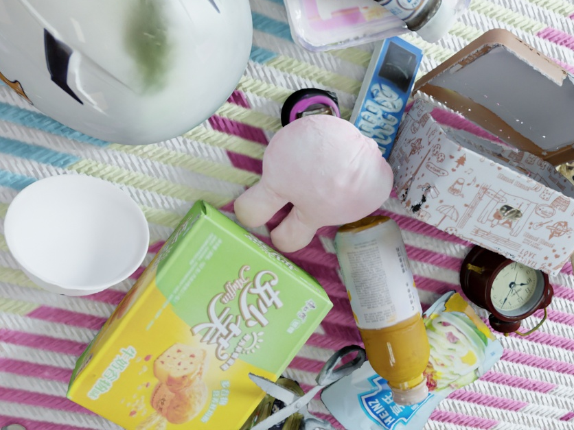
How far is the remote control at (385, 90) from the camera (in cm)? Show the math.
Edge pixels: (403, 39), (369, 137)
Physical span across the view ~ 10.1 cm
Span in the image = sqrt((403 - 369)**2 + (137 - 39)**2) = 104 px
Focal length ~ 630 px
Distance from the camera = focal length * physical span / span in the image = 630 * 10.1 / 104 = 61.2 cm
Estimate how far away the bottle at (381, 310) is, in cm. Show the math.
Edge pixels: (361, 219), (412, 403)
Physical span across the view ~ 19.3 cm
Span in the image = sqrt((412 - 361)**2 + (403 - 219)**2) = 191 px
Distance from the camera = focal length * physical span / span in the image = 630 * 19.3 / 191 = 63.7 cm
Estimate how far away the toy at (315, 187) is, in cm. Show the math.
Edge pixels: (359, 130), (272, 244)
Physical span across the view ~ 13.4 cm
Span in the image = sqrt((359 - 272)**2 + (244 - 130)**2) = 143 px
Distance from the camera = focal length * physical span / span in the image = 630 * 13.4 / 143 = 59.0 cm
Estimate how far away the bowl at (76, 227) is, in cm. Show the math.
Edge pixels: (4, 234), (149, 234)
Physical span across the view ~ 12.9 cm
Span in the image = 149 - 4 = 145 px
Distance from the camera = focal length * physical span / span in the image = 630 * 12.9 / 145 = 56.0 cm
